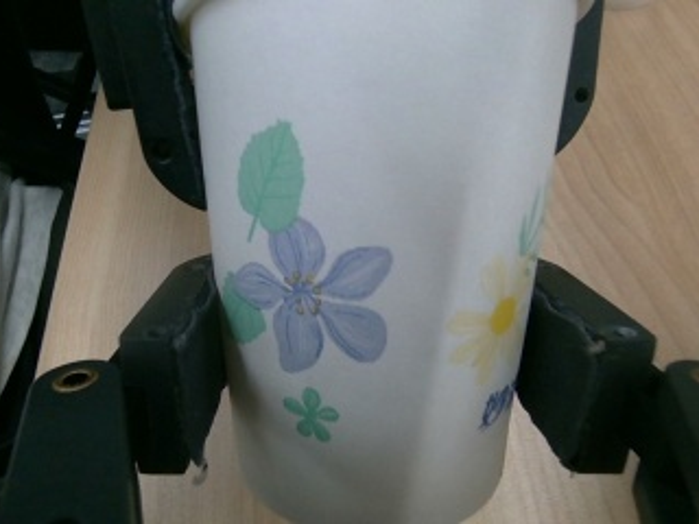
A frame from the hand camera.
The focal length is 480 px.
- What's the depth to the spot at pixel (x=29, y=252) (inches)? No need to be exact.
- Estimated at 9 in.
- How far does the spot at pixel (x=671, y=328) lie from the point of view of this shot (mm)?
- The spot at pixel (x=671, y=328) sits about 180 mm away.
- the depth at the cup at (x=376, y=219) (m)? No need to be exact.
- Somewhere near 0.06 m.
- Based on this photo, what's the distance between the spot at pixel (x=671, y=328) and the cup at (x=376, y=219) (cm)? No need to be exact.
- Just about 17 cm.
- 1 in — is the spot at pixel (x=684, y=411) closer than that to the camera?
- No
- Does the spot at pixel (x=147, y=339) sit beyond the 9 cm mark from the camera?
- No
